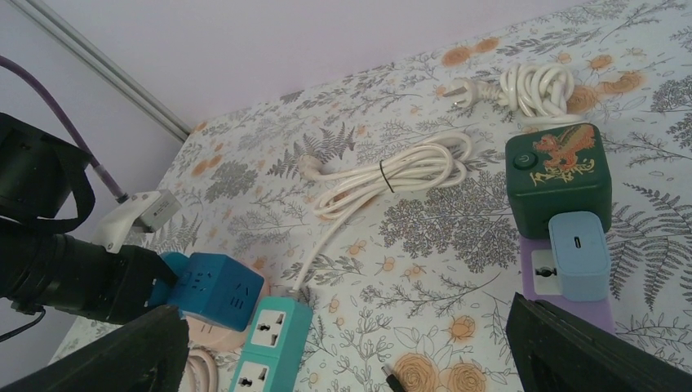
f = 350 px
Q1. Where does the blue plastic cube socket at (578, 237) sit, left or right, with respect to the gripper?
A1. Right

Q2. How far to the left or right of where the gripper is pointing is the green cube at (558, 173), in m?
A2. 0.125 m right

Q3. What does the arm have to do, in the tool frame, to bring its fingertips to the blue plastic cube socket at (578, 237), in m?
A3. 0.133 m right / 0.038 m down / 0.110 m forward

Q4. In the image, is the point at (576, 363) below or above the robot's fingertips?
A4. Below

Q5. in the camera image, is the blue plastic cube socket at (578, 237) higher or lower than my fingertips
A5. Higher

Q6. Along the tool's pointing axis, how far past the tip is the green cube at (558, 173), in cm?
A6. 13.3 cm

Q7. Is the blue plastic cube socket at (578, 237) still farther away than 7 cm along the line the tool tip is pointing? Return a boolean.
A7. True

